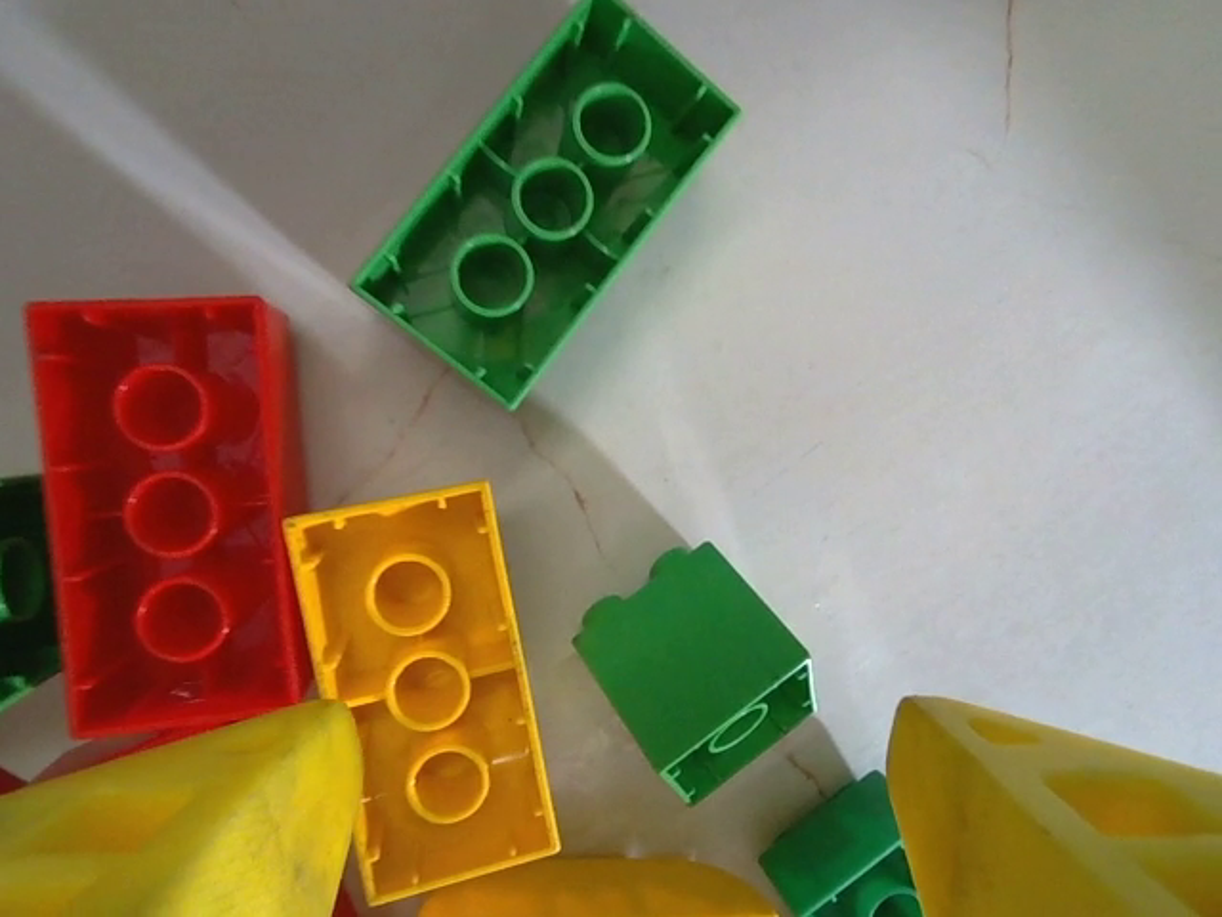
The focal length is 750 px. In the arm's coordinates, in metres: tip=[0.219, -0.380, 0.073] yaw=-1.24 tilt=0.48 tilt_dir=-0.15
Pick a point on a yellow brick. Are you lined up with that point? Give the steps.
Yellow brick: at (424, 688)
Going straight down, the gripper lands at: (568, 645)
Gap right in the image ≈ -0.025 m
Gap up in the image ≈ -0.003 m
Image right, in the arm's axes = (cos(yaw), sin(yaw)) = (cos(-1.24), sin(-1.24)) = (0.325, -0.946)
Image up, in the arm's axes = (-sin(yaw), cos(yaw)) = (0.946, 0.325)
Move = gap right × image right + gap up × image up = -0.025 × (0.325, -0.946) + (-0.003) × (0.946, 0.325) = (-0.011, 0.023) m
Target = tip + move = (0.219, -0.380) + (-0.011, 0.023) = (0.208, -0.357) m
Distance to move = √((-0.011)² + 0.023²) = 0.025 m
Lined up (within 0.02 m)? 0.025 ≥ 0.02, so no
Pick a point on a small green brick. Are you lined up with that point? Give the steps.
Small green brick: at (697, 665)
Going straight down, the gripper lands at: (568, 645)
Gap right in the image ≈ 0.019 m
Gap up in the image ≈ 0.000 m
Image right, in the arm's axes = (cos(yaw), sin(yaw)) = (cos(-1.24), sin(-1.24)) = (0.325, -0.946)
Image up, in the arm's axes = (-sin(yaw), cos(yaw)) = (0.946, 0.325)
Move = gap right × image right + gap up × image up = 0.019 × (0.325, -0.946) + 0.000 × (0.946, 0.325) = (0.006, -0.018) m
Target = tip + move = (0.219, -0.380) + (0.006, -0.018) = (0.225, -0.398) m
Distance to move = √(0.006² + (-0.018)²) = 0.019 m
Lined up (within 0.02 m)? 0.019 < 0.02, so yes
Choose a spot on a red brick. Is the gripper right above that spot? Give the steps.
Red brick: at (168, 507)
Going straight down, the gripper lands at: (568, 645)
Gap right in the image ≈ -0.062 m
Gap up in the image ≈ 0.029 m
Image right, in the arm's axes = (cos(yaw), sin(yaw)) = (cos(-1.24), sin(-1.24)) = (0.325, -0.946)
Image up, in the arm's axes = (-sin(yaw), cos(yaw)) = (0.946, 0.325)
Move = gap right × image right + gap up × image up = -0.062 × (0.325, -0.946) + 0.029 × (0.946, 0.325) = (0.007, 0.068) m
Target = tip + move = (0.219, -0.380) + (0.007, 0.068) = (0.226, -0.312) m
Distance to move = √(0.007² + 0.068²) = 0.068 m
Lined up (within 0.02 m)? 0.068 ≥ 0.02, so no
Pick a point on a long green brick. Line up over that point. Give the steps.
Long green brick: at (548, 201)
Going straight down, the gripper lands at: (568, 645)
Gap right in the image ≈ -0.003 m
Gap up in the image ≈ 0.077 m
Image right, in the arm's axes = (cos(yaw), sin(yaw)) = (cos(-1.24), sin(-1.24)) = (0.325, -0.946)
Image up, in the arm's axes = (-sin(yaw), cos(yaw)) = (0.946, 0.325)
Move = gap right × image right + gap up × image up = -0.003 × (0.325, -0.946) + 0.077 × (0.946, 0.325) = (0.072, 0.028) m
Target = tip + move = (0.219, -0.380) + (0.072, 0.028) = (0.291, -0.352) m
Distance to move = √(0.072² + 0.028²) = 0.077 m
Lined up to begin with (within 0.02 m)? 0.077 ≥ 0.02, so no
